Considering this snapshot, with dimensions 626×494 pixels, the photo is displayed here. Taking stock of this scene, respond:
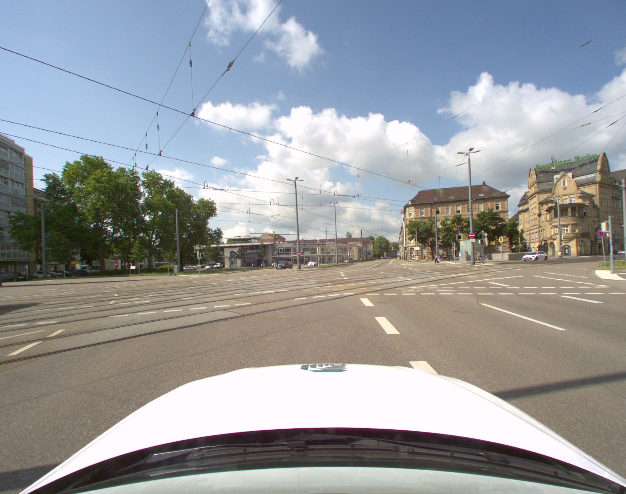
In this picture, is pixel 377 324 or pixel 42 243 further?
pixel 42 243

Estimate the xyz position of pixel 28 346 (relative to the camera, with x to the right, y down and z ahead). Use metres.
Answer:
(-5.27, 1.84, 5.24)

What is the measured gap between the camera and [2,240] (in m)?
45.3

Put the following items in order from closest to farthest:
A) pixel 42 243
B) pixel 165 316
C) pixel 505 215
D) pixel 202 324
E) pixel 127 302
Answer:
pixel 202 324 → pixel 165 316 → pixel 127 302 → pixel 42 243 → pixel 505 215

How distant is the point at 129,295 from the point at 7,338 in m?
8.98

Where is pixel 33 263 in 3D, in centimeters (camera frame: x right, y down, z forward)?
(-5260, 311, 5381)

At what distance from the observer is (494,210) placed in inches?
2492

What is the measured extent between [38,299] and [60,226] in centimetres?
3876

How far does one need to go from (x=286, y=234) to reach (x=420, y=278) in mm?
28642

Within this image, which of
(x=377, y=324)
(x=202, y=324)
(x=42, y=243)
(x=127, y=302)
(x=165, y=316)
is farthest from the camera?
(x=42, y=243)

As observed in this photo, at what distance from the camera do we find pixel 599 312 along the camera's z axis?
21.8 feet

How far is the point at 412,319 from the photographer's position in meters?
6.41

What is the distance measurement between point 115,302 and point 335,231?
54.6m

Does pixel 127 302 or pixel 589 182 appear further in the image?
pixel 589 182

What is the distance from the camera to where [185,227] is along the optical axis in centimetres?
5534

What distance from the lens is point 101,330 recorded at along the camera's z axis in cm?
645

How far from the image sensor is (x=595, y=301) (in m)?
8.12

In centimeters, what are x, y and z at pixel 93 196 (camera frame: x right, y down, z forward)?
(-3371, -756, 4417)

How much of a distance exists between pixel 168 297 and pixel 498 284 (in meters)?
15.3

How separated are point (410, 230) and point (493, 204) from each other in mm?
24171

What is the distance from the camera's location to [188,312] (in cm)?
841

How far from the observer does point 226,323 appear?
21.9 feet

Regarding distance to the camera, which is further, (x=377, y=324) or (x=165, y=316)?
(x=165, y=316)
